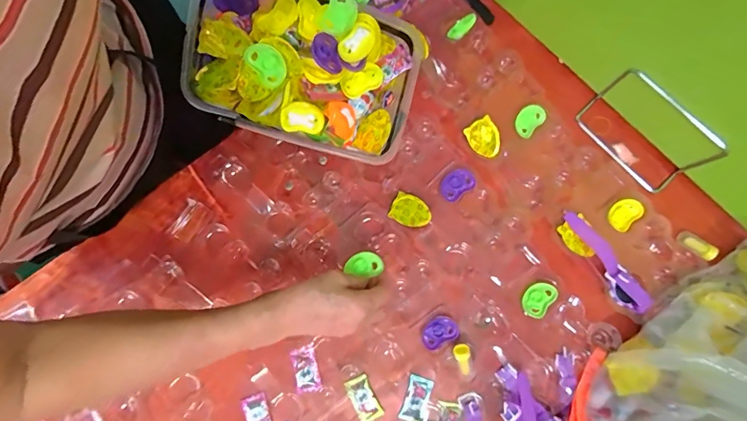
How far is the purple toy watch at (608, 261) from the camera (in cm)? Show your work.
Opposite edges: (565, 211), (645, 312)
Physical size ≈ 16.2 cm
Size in the image = √((645 − 565)² + (312 − 211)²) = 129 px
Focal length ≈ 400 px
Distance from the camera = focal length × physical size ÷ size in the image = 400 × 16.2 ÷ 129 = 50.2 cm
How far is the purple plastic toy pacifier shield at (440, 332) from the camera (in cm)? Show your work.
Opposite edges: (421, 340), (456, 323)
Physical size ≈ 4.9 cm
Size in the image = √((456 − 421)² + (340 − 323)²) = 39 px
Distance from the camera = focal length × physical size ÷ size in the image = 400 × 4.9 ÷ 39 = 50.3 cm
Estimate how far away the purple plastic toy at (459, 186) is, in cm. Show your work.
Opposite edges: (441, 194), (471, 172)
Physical size ≈ 5.0 cm
Size in the image = √((471 − 441)² + (194 − 172)²) = 37 px
Distance from the camera = focal length × physical size ÷ size in the image = 400 × 5.0 ÷ 37 = 54.1 cm
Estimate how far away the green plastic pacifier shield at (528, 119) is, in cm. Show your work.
Opposite edges: (542, 106), (517, 133)
Physical size ≈ 4.9 cm
Size in the image = √((542 − 517)² + (133 − 106)²) = 37 px
Distance from the camera = focal length × physical size ÷ size in the image = 400 × 4.9 ÷ 37 = 53.0 cm
